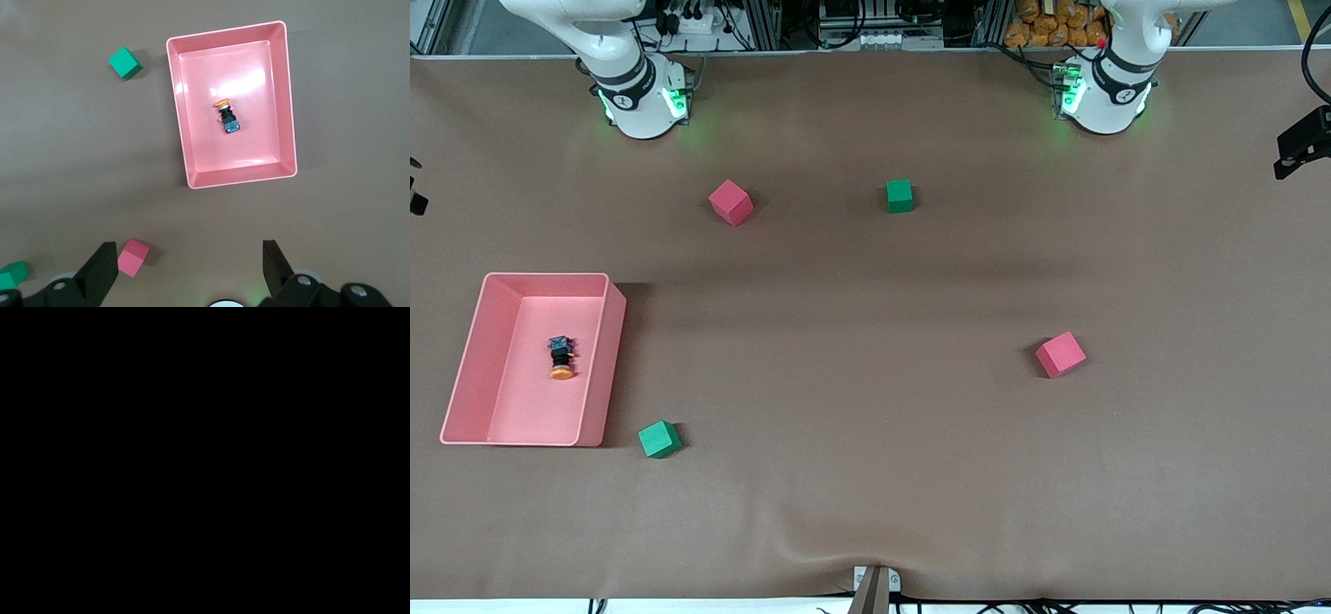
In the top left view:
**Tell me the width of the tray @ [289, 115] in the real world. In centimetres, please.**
24.6

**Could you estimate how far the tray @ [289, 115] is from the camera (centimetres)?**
53.3

